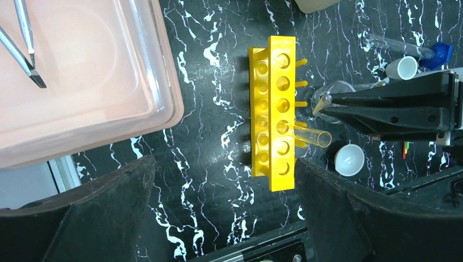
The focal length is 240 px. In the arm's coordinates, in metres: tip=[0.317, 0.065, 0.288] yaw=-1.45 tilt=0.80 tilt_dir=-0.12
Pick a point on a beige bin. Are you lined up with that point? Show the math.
Beige bin: at (110, 100)
Going straight down, the gripper lands at: (187, 127)
Gap right in the image ≈ -0.117 m
Gap up in the image ≈ 0.044 m
Image right, in the arm's axes = (cos(yaw), sin(yaw)) = (cos(-1.45), sin(-1.45)) = (0.121, -0.993)
Image up, in the arm's axes = (-sin(yaw), cos(yaw)) = (0.993, 0.121)
Move = gap right × image right + gap up × image up = -0.117 × (0.121, -0.993) + 0.044 × (0.993, 0.121) = (0.030, 0.122) m
Goal = tip + move = (0.317, 0.065) + (0.030, 0.122) = (0.347, 0.187) m
Length of the move = √(0.030² + 0.122²) = 0.126 m
Lined up (within 0.02 m)? 0.126 ≥ 0.02, so no
